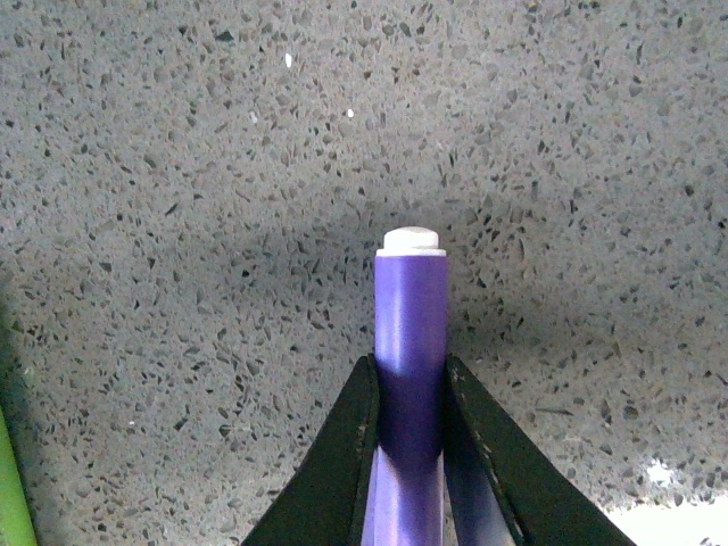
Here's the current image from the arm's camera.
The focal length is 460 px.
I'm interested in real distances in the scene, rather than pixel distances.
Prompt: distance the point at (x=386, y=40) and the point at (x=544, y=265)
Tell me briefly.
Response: Estimated: 6.4 centimetres.

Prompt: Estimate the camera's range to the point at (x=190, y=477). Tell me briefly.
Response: That's 11.2 centimetres.

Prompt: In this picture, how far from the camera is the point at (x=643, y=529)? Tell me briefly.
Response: It's 10.4 centimetres away.

